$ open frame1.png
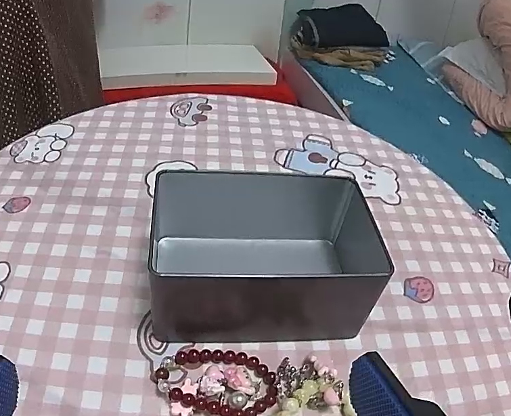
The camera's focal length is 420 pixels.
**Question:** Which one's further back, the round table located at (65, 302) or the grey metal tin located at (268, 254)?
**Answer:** Ranking the round table located at (65, 302) and the grey metal tin located at (268, 254) by depth, the farther comes out as the grey metal tin.

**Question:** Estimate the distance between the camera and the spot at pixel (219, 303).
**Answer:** The distance between the camera and the spot at pixel (219, 303) comes out to 0.241 m.

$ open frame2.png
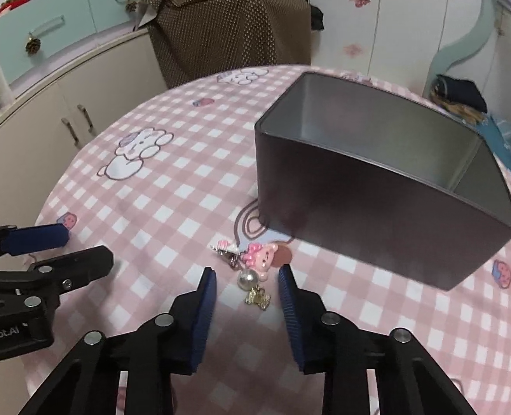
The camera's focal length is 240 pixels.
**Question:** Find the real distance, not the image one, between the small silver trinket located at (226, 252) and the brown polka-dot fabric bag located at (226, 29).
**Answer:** Measured in 3D, the distance from the small silver trinket located at (226, 252) to the brown polka-dot fabric bag located at (226, 29) is 0.794 m.

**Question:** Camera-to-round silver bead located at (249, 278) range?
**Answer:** The estimated depth of the round silver bead located at (249, 278) from the camera is 0.126 m.

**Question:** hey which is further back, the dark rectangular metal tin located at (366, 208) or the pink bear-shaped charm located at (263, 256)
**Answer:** Of the two, the dark rectangular metal tin located at (366, 208) and the pink bear-shaped charm located at (263, 256), the farther is the pink bear-shaped charm.

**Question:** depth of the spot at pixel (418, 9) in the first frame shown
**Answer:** The camera depth at the spot at pixel (418, 9) in the first frame shown is 1.668 m.

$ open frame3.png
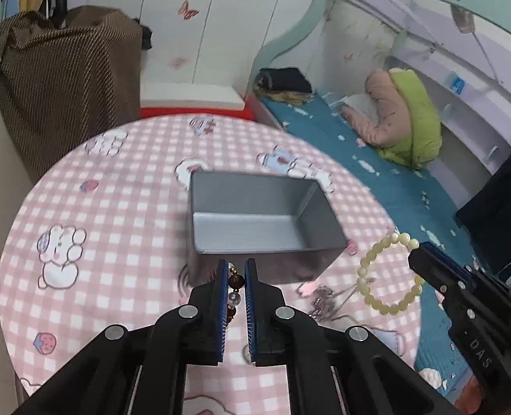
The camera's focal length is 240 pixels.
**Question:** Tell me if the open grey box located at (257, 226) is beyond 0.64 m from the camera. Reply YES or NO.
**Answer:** NO

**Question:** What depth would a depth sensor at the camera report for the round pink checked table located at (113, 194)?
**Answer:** The round pink checked table located at (113, 194) is at a depth of 0.262 m.

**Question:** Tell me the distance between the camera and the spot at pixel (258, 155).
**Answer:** By my estimate, the spot at pixel (258, 155) is 0.398 m from the camera.

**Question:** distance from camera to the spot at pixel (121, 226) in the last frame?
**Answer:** The spot at pixel (121, 226) in the last frame appears at a camera distance of 0.237 m.

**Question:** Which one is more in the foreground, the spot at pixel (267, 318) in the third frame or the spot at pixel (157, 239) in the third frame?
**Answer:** Comparing the spot at pixel (267, 318) in the third frame and the spot at pixel (157, 239) in the third frame, the smaller distance from the camera belongs to the spot at pixel (267, 318) in the third frame.

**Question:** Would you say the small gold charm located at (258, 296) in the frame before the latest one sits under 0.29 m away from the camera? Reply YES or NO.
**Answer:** YES

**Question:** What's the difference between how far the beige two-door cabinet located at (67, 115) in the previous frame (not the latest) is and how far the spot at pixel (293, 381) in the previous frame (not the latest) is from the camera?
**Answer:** Behind the spot at pixel (293, 381) in the previous frame (not the latest), at a greater camera distance, sits the beige two-door cabinet located at (67, 115) in the previous frame (not the latest), by 0.416 m.

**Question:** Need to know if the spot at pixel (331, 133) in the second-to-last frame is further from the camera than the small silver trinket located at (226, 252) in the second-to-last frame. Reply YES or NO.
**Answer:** YES

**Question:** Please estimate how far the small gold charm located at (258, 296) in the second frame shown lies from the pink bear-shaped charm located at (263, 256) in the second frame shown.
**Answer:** The estimated distance from the pink bear-shaped charm located at (263, 256) in the second frame shown to the small gold charm located at (258, 296) in the second frame shown is 0.022 m.

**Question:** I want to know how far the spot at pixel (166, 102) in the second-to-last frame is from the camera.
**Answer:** The spot at pixel (166, 102) in the second-to-last frame lies at roughly 0.281 m from the camera.

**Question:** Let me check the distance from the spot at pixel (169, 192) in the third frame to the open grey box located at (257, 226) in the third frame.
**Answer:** A straight line from the spot at pixel (169, 192) in the third frame to the open grey box located at (257, 226) in the third frame would be 0.120 m long.

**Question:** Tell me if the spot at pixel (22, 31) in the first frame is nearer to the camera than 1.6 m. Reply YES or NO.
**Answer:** YES

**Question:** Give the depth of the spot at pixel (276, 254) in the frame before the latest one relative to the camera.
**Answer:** The estimated depth of the spot at pixel (276, 254) in the frame before the latest one from the camera is 0.139 m.

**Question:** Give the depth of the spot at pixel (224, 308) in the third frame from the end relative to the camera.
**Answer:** The camera sees the spot at pixel (224, 308) in the third frame from the end at a depth of 0.244 m.

